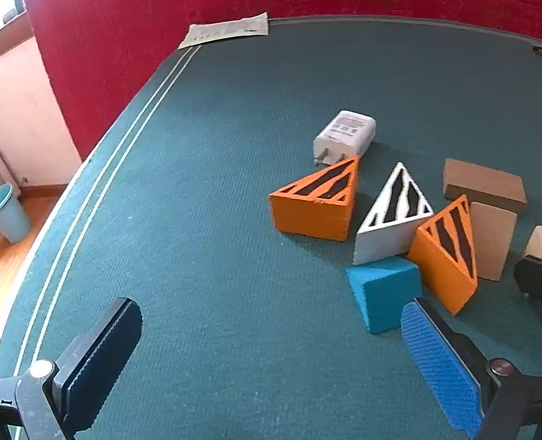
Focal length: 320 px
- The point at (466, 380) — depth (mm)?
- About 63 mm.
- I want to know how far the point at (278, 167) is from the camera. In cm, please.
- The point at (278, 167) sits about 22.1 cm away.
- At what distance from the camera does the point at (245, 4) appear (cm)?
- 49.2 cm or so.
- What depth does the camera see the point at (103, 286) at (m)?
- It's roughly 0.172 m from the lens.
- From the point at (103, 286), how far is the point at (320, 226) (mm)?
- Around 133 mm.
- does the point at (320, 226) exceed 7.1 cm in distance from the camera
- yes
